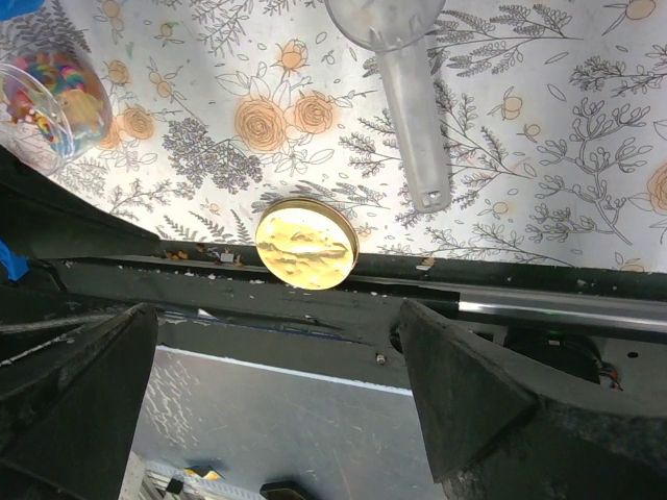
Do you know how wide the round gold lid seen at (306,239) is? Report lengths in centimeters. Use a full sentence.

The real width of the round gold lid seen at (306,239) is roughly 8.2 cm.

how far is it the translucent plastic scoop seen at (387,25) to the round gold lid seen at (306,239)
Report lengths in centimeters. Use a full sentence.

The distance from the translucent plastic scoop seen at (387,25) to the round gold lid seen at (306,239) is 16.1 cm.

